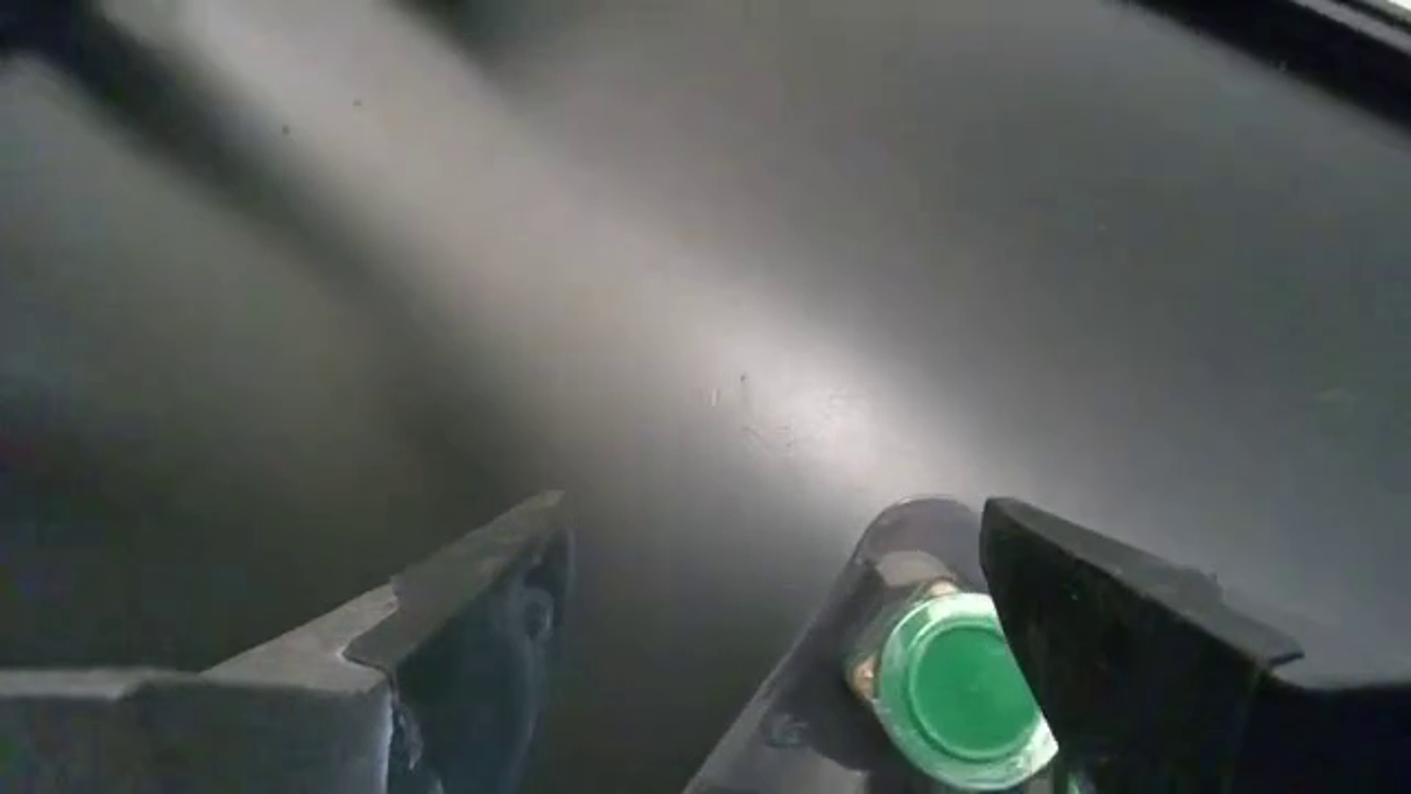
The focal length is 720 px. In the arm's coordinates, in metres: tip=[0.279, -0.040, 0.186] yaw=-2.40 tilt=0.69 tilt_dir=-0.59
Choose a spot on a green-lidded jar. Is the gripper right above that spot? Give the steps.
Green-lidded jar: at (933, 669)
Going straight down, the gripper lands at: (831, 590)
Error right in the image: about 0.027 m
Error up in the image: about -0.025 m
Image right, in the arm's axes = (cos(yaw), sin(yaw)) = (cos(-2.40), sin(-2.40)) = (-0.737, -0.675)
Image up, in the arm's axes = (-sin(yaw), cos(yaw)) = (0.675, -0.737)
Move = error right * image right + error up * image up = 0.027 * (-0.737, -0.675) + (-0.025) * (0.675, -0.737) = (-0.037, 0.000) m
Goal = tip + move = (0.279, -0.040) + (-0.037, 0.000) = (0.242, -0.040) m
Distance to move = sqrt((-0.037)^2 + 0.000^2) = 0.037 m
Lined up (within 0.02 m)? 0.037 >= 0.02, so no
